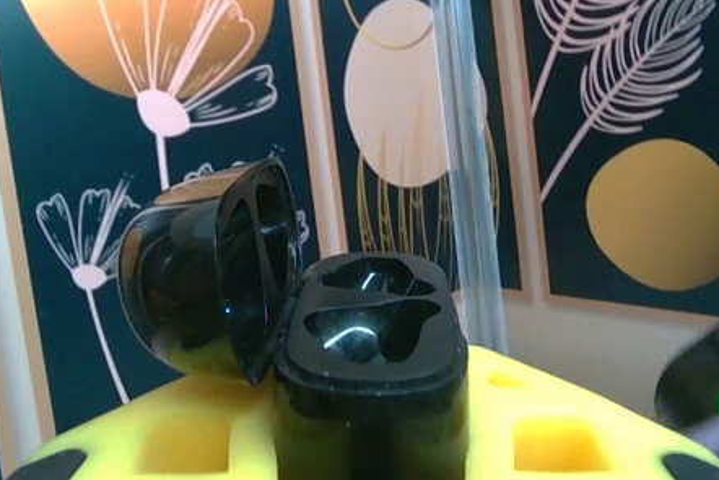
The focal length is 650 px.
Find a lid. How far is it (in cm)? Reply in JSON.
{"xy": [210, 261], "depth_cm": 6.9}
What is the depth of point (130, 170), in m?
0.58
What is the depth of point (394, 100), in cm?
83.6
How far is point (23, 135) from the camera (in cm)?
51.7
